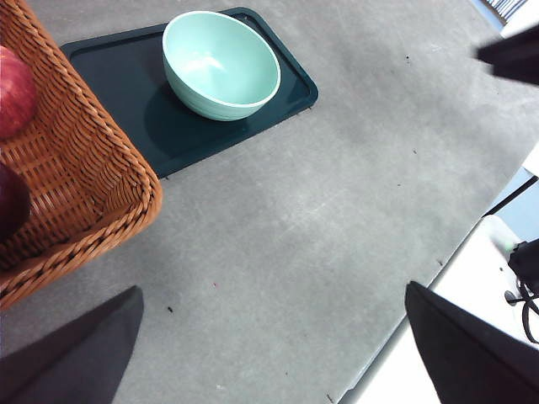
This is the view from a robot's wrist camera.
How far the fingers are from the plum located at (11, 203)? 21 cm
